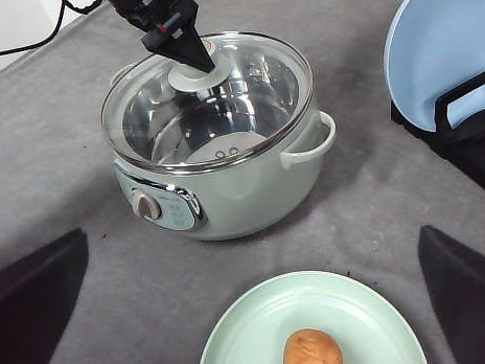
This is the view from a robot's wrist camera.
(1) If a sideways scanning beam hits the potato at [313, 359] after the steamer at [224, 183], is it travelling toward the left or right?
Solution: right
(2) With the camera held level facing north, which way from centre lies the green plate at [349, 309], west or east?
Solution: east
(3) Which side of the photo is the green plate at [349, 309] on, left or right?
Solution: right
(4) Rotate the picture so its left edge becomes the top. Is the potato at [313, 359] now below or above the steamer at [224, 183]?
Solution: below
